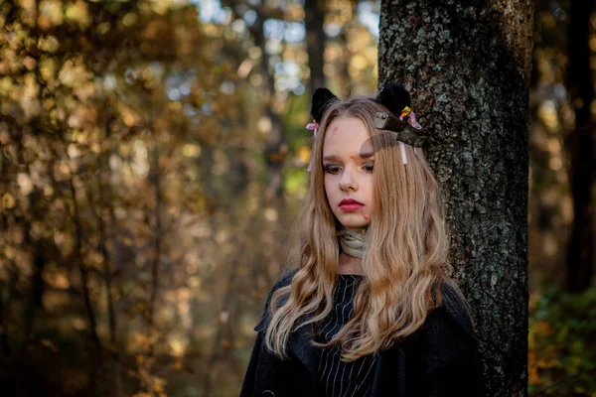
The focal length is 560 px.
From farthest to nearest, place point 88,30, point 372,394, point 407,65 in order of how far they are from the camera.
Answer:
1. point 88,30
2. point 407,65
3. point 372,394

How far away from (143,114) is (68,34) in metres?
1.11

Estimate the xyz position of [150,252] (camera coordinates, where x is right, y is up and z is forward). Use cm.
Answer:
(-173, -63, 654)

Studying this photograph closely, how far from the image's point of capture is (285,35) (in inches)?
502

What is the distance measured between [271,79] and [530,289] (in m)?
6.65

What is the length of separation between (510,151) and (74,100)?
3.42 m

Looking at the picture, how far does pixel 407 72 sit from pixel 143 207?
3.26 m

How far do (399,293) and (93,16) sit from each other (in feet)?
12.4

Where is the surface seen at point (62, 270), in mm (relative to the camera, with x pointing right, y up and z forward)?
(-2308, -705, 5473)

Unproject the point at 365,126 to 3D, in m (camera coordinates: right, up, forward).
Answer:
(0.27, 0.29, 2.27)

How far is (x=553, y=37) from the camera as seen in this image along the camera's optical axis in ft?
21.1

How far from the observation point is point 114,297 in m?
5.07

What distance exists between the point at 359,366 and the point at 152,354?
10.2ft

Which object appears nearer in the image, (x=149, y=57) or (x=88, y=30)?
(x=88, y=30)

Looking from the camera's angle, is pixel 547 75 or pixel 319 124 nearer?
pixel 319 124

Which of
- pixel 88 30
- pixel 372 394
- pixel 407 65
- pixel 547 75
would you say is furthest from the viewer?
pixel 547 75

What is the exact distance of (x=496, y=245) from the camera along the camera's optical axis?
238cm

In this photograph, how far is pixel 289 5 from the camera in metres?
13.7

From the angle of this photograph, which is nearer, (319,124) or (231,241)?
(319,124)

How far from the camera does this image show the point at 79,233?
14.8ft

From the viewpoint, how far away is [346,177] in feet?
7.39

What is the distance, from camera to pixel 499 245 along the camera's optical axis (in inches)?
93.9

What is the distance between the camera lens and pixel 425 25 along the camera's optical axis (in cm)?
242
